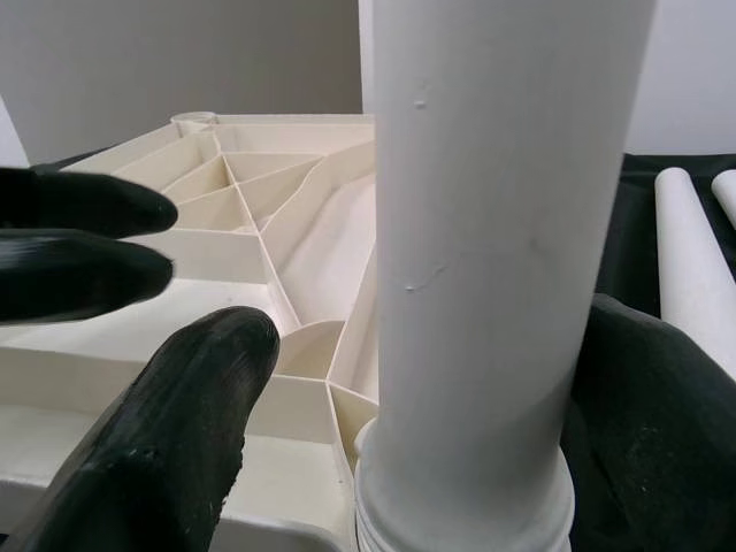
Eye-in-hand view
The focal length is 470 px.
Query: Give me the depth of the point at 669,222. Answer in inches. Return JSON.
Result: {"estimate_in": 10.8}
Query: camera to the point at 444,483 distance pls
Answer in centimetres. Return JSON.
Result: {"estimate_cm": 7.8}
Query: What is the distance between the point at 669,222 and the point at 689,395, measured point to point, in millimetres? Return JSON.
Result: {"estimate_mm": 257}
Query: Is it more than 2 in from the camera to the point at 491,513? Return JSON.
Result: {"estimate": true}
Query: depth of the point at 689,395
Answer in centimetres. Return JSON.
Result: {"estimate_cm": 6.2}
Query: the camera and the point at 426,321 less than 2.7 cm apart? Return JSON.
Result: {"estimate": false}
